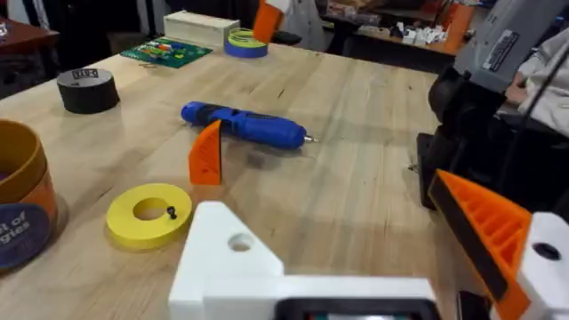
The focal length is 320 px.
Prompt: Find a small dark screw and give the pixel.
Response: 172,212

Prompt: Can you see whether the spot at pixel 289,167 or the spot at pixel 55,258 is farther from the camera? Reply in plain English.
Response: As for the spot at pixel 289,167 and the spot at pixel 55,258, the farther away is the spot at pixel 289,167.

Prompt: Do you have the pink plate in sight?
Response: no

